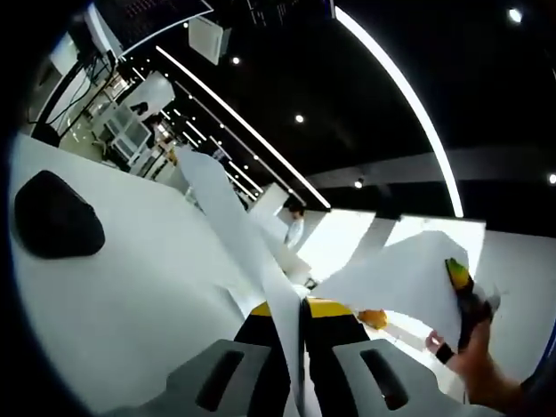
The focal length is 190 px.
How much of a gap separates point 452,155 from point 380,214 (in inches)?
85.25

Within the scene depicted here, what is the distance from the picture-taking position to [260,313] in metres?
0.084

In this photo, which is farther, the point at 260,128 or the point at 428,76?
the point at 260,128

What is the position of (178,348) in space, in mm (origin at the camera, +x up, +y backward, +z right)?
(-99, -91, -75)

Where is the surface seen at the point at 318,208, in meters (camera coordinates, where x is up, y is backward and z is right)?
(0.001, -5.681, 1.229)

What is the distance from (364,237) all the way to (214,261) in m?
3.524

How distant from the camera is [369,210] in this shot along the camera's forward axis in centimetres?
384.5

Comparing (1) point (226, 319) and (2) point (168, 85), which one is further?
(2) point (168, 85)

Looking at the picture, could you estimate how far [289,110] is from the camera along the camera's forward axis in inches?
117.79

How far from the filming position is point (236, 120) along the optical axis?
4.433 meters

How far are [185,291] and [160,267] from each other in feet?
0.134

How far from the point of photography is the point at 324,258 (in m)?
3.877

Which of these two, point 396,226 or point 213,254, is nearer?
point 213,254

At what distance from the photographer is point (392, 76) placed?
1.099 meters

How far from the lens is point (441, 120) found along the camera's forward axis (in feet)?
4.179

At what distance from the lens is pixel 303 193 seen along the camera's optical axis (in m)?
5.588

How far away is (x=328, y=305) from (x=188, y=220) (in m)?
0.559

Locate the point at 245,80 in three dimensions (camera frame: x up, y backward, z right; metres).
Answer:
(2.406, -2.916, -0.671)

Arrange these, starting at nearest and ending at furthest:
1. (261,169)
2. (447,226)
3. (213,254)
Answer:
(213,254) → (447,226) → (261,169)

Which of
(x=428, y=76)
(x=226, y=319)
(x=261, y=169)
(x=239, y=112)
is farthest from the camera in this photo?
(x=261, y=169)

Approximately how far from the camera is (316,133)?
3068 millimetres

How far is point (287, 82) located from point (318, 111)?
2.243 feet

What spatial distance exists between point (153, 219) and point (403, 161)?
9.200 ft
